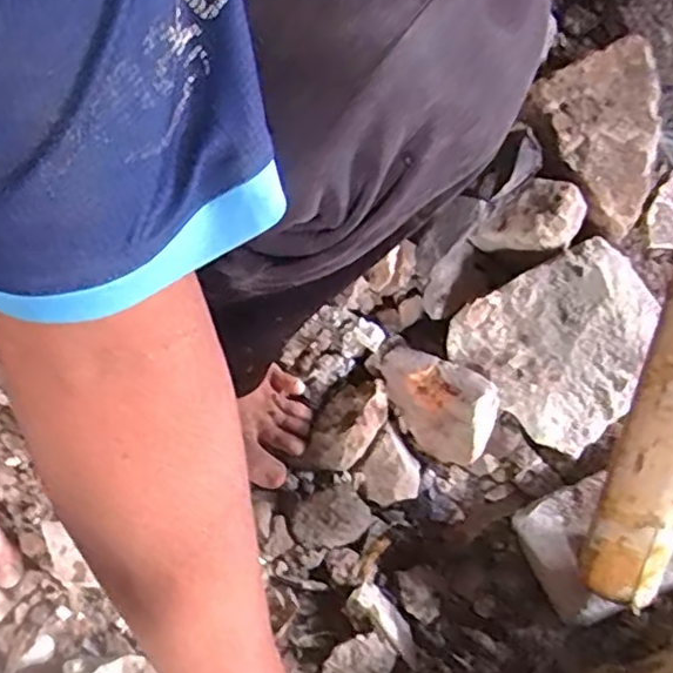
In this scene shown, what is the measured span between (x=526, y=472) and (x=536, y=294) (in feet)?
0.502

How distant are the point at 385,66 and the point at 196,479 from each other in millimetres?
178

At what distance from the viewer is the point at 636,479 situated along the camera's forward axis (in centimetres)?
46.7

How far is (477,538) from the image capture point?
62.2cm

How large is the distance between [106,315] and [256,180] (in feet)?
0.238

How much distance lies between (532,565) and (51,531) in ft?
1.281

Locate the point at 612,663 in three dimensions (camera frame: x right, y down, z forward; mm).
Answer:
(209, 248, 553)

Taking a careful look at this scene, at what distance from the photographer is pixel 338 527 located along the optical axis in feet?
1.937

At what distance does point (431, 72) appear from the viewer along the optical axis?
0.722ft

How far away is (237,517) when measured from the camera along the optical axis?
314 mm

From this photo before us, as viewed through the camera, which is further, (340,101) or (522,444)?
(522,444)

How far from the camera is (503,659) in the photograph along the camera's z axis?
0.574 meters

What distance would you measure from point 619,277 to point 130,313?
468 millimetres

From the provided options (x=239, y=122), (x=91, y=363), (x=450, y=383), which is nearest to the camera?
(x=239, y=122)

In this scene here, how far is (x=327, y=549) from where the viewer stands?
588 millimetres

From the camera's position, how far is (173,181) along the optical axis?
228 millimetres

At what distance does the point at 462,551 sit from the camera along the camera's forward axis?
620mm

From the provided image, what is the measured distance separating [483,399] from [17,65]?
1.562ft

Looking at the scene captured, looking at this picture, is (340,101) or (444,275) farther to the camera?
(444,275)

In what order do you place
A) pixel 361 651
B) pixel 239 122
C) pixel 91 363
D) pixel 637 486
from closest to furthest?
pixel 239 122
pixel 91 363
pixel 637 486
pixel 361 651

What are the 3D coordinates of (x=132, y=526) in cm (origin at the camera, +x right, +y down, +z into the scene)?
(-8.4, 7.8, 28.9)

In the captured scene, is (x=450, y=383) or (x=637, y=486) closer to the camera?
(x=637, y=486)

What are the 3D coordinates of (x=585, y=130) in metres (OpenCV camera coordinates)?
(0.217, -0.180, 0.640)
